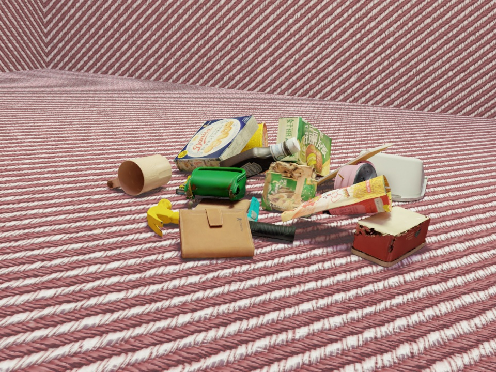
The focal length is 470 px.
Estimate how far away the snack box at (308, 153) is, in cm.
124.8
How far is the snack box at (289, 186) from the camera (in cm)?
110.5
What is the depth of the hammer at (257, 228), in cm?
94.4
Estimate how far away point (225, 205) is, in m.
1.038
